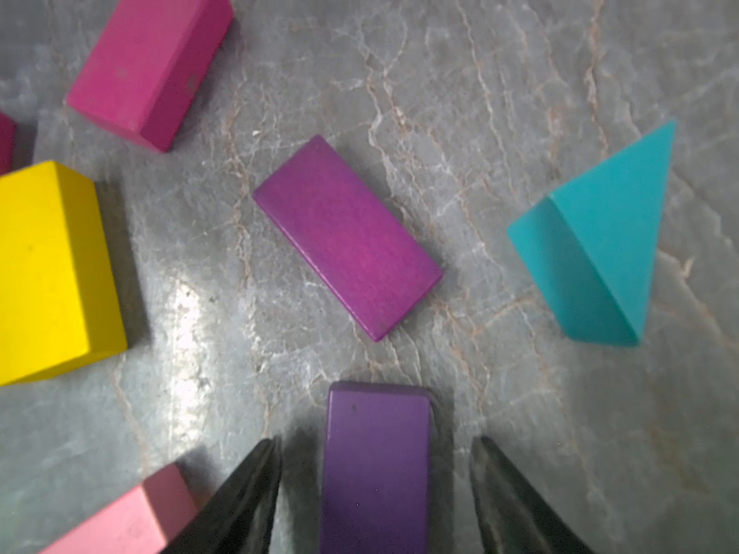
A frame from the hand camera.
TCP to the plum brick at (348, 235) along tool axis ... 3 centimeters
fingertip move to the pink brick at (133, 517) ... Left by 7 centimeters / down by 1 centimeter / back by 1 centimeter
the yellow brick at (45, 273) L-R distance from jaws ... Left by 10 centimeters
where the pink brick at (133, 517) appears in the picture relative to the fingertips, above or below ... Below
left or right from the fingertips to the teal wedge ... Right
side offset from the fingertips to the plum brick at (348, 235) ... Left by 1 centimeter
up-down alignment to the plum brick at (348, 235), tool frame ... Up by 6 centimeters
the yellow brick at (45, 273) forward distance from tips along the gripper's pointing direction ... 2 centimeters
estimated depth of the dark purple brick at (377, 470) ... 9 centimeters
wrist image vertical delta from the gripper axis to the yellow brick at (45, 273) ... Up by 5 centimeters
